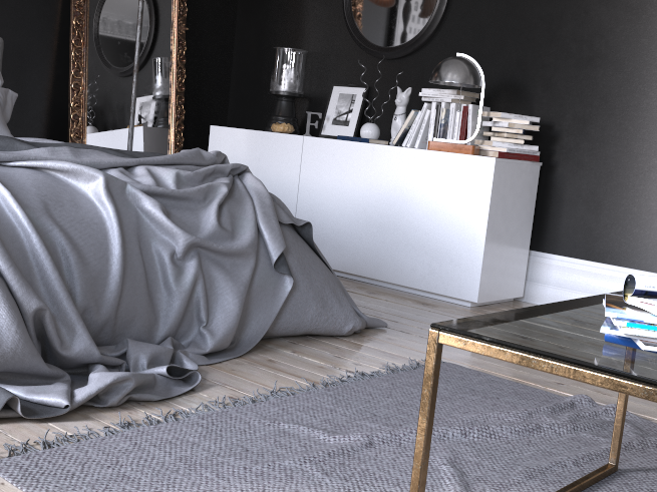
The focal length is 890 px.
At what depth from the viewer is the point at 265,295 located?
3.77 metres

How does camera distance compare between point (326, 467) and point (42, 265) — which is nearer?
point (326, 467)

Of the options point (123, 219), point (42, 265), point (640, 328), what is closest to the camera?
point (640, 328)

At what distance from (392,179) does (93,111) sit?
2.22m

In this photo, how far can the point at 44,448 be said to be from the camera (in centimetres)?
240

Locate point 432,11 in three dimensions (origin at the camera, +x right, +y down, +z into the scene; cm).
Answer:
(71, -159, 598)

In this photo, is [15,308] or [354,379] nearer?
[15,308]

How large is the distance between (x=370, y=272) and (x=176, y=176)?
2116mm

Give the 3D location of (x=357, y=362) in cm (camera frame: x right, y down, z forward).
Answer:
(12, 48, 367)

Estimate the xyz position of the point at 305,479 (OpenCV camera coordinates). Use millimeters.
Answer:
(-61, 618, 2358)

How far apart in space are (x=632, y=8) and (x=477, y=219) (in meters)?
1.53

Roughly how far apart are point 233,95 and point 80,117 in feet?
5.02

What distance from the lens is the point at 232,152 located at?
6.38m

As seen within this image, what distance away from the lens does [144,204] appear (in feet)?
11.3

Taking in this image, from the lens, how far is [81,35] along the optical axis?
6083mm

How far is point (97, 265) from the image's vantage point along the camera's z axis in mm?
3183

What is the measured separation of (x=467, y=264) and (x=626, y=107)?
1.31m

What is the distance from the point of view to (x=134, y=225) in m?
3.41

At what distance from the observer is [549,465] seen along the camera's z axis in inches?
103

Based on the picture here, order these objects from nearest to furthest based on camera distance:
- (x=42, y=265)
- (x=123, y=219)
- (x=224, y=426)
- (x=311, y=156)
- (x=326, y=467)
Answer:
(x=326, y=467) < (x=224, y=426) < (x=42, y=265) < (x=123, y=219) < (x=311, y=156)

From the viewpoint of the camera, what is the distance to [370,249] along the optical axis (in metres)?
5.60

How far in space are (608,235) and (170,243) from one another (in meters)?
2.90

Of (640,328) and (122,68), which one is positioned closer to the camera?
(640,328)
